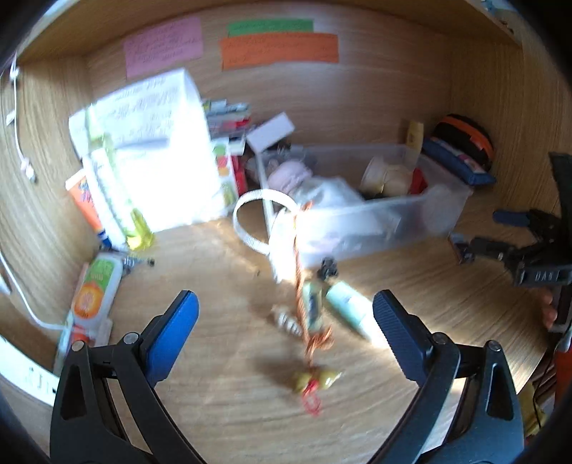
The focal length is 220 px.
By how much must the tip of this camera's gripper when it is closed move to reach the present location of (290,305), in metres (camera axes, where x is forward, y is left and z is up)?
(0.067, -0.005, -0.035)

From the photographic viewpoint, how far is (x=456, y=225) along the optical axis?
10.23 inches

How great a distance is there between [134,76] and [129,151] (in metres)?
0.172

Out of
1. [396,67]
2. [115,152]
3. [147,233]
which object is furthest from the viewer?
[396,67]

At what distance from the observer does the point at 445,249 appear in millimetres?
227

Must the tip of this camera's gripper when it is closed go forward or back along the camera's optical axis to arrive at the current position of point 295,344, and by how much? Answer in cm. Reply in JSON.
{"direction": "forward", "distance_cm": 3.6}

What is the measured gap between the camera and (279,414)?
0.392 ft

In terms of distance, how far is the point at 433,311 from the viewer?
16.9 cm

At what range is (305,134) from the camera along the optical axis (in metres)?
0.391

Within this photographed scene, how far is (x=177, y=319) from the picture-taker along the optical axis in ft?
0.270

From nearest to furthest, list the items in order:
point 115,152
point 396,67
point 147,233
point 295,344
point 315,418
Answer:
1. point 315,418
2. point 295,344
3. point 115,152
4. point 147,233
5. point 396,67

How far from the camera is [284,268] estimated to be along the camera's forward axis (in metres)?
0.215

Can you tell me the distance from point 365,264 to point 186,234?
239 mm

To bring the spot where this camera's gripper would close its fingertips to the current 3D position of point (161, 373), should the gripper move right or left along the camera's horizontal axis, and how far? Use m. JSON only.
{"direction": "left", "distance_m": 0.047}

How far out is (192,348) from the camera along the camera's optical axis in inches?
6.47

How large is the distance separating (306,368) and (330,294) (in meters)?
0.072

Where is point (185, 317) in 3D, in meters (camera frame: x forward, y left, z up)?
(0.090, 0.047, -0.041)

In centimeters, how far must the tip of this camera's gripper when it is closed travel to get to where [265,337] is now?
7.3

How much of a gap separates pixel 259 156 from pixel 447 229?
27.6cm

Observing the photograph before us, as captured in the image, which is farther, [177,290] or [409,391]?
[177,290]

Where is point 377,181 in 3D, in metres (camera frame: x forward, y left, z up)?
(0.264, -0.120, 0.066)

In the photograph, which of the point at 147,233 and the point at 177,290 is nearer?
the point at 177,290

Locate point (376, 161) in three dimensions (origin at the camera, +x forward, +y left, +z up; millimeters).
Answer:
(270, -124, 95)

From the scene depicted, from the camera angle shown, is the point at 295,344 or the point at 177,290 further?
the point at 177,290

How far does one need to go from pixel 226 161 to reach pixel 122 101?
0.167 metres

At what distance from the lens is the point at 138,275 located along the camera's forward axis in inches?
9.23

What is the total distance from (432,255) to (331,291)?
0.142 meters
